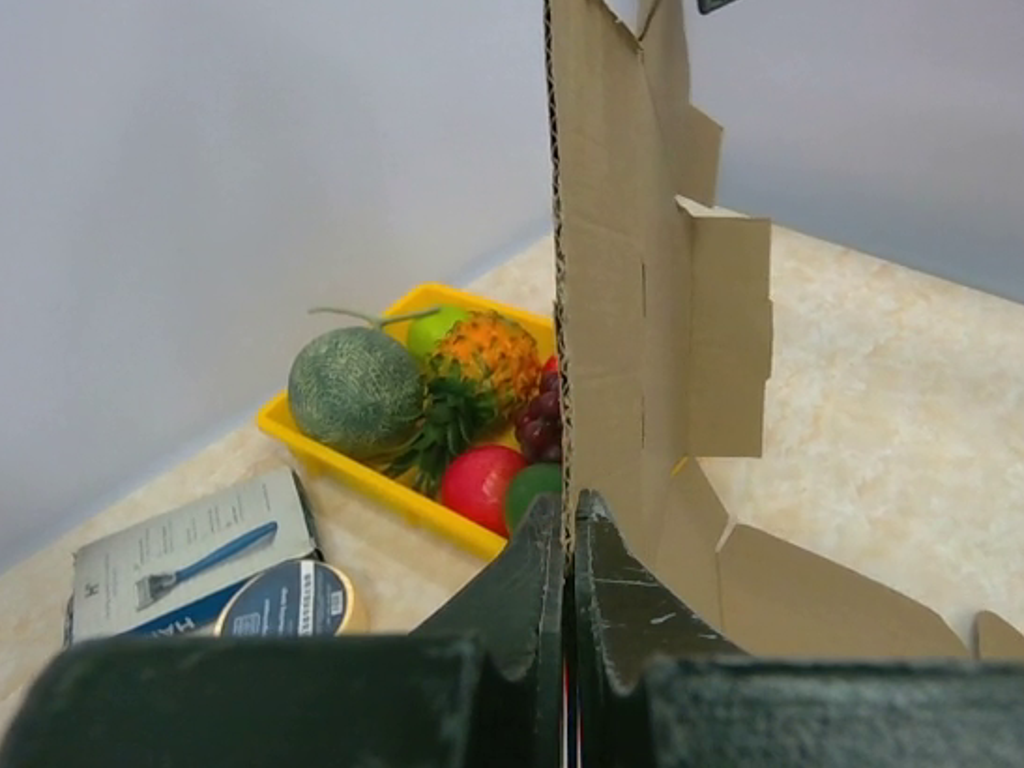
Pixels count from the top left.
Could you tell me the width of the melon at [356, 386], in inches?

I'd put it at 4.6in.

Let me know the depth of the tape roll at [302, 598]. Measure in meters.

Somewhere near 0.549m.

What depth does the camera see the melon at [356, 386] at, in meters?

Somewhere near 0.622m.

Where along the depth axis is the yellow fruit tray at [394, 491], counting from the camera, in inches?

It's about 23.0in away.

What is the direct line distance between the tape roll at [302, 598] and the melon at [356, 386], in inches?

roughly 7.0in

